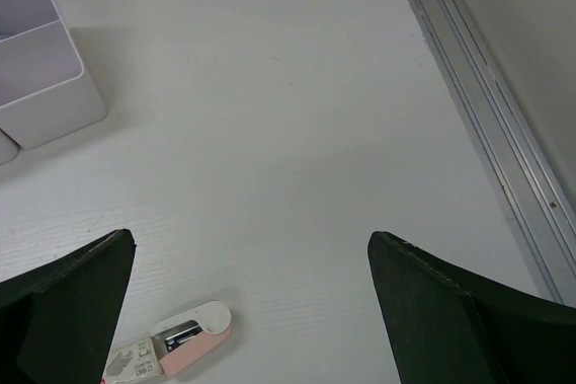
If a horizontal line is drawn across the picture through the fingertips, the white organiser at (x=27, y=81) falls above it.
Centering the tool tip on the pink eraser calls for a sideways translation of 49 millimeters left.
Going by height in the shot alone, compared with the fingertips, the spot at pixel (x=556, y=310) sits lower.
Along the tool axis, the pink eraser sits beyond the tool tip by 17 millimeters.
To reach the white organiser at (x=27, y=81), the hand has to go left.
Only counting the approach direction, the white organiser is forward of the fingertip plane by 239 millimeters.
